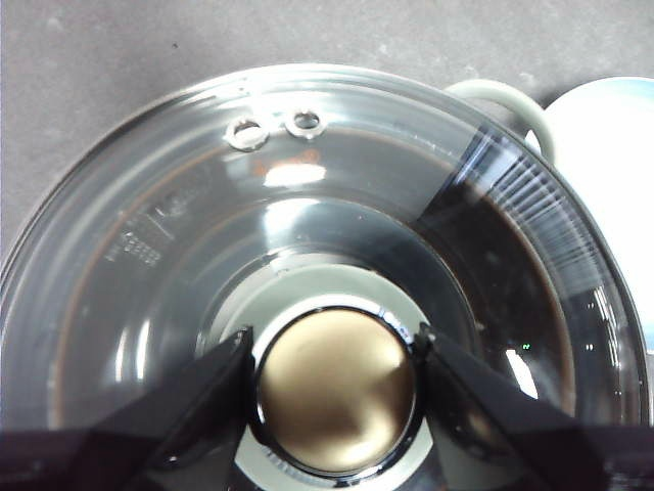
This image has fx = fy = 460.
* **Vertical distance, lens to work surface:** 32.0 centimeters.
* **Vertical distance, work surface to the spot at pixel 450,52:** 0.0 centimeters.
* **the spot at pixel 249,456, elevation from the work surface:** 19.6 centimeters.
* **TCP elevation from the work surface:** 18.5 centimeters.
